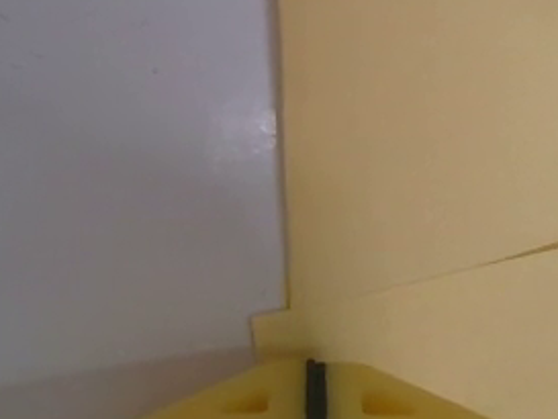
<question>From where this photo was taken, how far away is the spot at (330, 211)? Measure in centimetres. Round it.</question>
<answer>10 cm.</answer>
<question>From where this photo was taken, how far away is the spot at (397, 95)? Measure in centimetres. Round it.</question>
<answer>10 cm.</answer>
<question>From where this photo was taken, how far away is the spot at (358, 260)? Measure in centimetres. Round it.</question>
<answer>10 cm.</answer>
